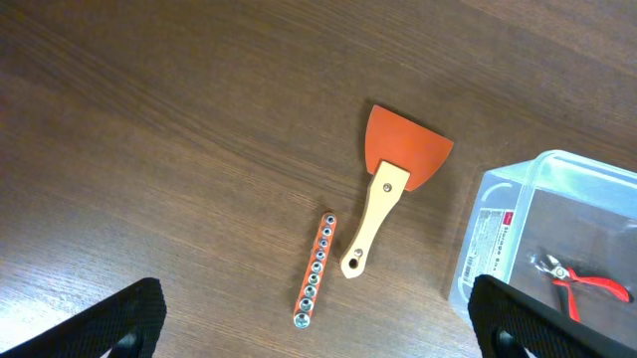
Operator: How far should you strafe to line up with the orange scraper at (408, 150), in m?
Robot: 0.10m right, roughly.
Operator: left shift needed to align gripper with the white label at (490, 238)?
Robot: no
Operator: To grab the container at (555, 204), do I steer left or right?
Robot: Right for the container at (555, 204).
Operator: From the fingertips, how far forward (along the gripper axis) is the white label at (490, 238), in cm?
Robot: 18cm forward.
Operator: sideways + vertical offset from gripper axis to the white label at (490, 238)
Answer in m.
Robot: Move 0.16m right and 0.11m down.
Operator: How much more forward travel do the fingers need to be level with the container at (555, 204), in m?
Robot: 0.25m.
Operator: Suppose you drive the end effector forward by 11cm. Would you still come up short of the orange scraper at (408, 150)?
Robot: yes
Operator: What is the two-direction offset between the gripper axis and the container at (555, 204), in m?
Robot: It's 0.28m right and 0.12m down.
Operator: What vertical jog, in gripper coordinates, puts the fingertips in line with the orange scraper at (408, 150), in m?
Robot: Move 0.05m down.
